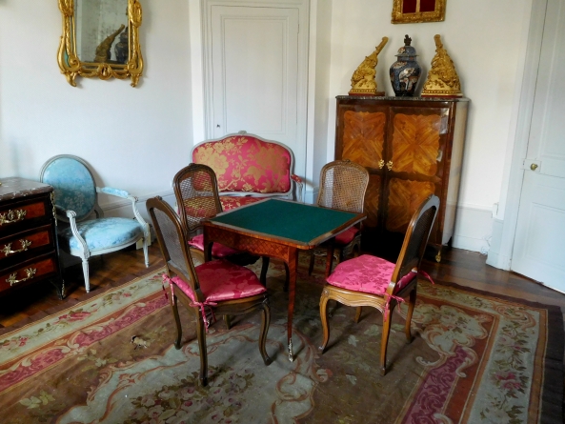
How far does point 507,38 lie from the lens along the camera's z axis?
3.66m

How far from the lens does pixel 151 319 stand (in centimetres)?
283

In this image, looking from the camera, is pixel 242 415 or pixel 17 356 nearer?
pixel 242 415

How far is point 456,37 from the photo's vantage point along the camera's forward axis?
12.7 feet

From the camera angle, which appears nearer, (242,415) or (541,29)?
(242,415)

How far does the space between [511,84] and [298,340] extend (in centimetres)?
282

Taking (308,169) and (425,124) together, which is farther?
(308,169)

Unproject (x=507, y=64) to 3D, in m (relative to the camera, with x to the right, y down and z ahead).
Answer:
(1.89, -1.24, 3.69)

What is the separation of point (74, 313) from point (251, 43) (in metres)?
2.91

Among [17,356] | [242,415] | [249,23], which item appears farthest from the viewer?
[249,23]

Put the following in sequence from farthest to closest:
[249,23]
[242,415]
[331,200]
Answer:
1. [249,23]
2. [331,200]
3. [242,415]

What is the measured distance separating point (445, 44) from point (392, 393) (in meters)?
3.11

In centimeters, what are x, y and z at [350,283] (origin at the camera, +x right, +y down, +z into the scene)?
(36, 38, 232)

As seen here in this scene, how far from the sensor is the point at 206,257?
2726 millimetres

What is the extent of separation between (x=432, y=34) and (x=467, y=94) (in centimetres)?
64

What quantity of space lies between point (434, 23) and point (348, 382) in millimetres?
3252

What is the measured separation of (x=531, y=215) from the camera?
3484mm

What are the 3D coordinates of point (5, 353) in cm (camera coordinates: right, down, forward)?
(-154, 79, 246)

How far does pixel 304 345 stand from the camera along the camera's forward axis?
8.37ft

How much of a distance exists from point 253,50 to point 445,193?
2.27 meters

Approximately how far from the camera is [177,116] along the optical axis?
14.4 ft

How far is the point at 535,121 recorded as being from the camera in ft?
11.0

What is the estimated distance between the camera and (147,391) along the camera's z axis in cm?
216
